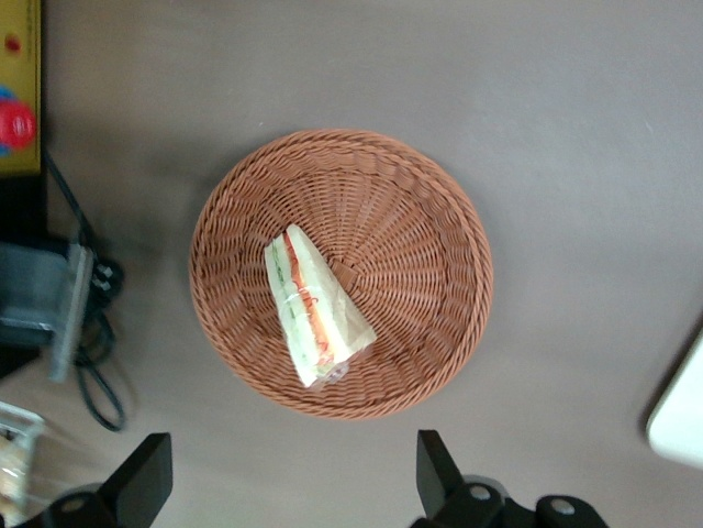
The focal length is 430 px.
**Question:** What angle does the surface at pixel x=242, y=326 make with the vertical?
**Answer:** 33 deg

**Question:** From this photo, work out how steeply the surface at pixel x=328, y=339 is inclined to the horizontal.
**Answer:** 37 deg

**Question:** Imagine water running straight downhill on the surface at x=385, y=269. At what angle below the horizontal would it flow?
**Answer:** 2 deg

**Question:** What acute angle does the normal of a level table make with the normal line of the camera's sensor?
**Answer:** 17 deg

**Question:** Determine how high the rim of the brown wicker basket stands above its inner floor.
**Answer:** 4.3 cm

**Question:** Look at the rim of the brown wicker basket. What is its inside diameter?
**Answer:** 27.3 cm

